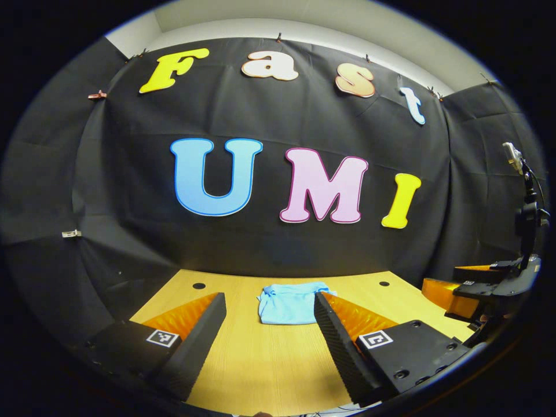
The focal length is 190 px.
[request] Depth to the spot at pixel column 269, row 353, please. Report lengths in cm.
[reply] around 32.6 cm
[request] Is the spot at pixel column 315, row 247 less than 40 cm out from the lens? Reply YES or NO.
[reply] NO
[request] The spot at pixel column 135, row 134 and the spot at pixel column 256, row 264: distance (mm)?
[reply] around 814 mm
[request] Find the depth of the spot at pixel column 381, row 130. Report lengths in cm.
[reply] around 66.7 cm
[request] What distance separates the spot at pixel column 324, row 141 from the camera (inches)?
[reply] around 25.6 in
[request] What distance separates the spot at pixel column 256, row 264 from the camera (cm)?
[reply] around 73.3 cm
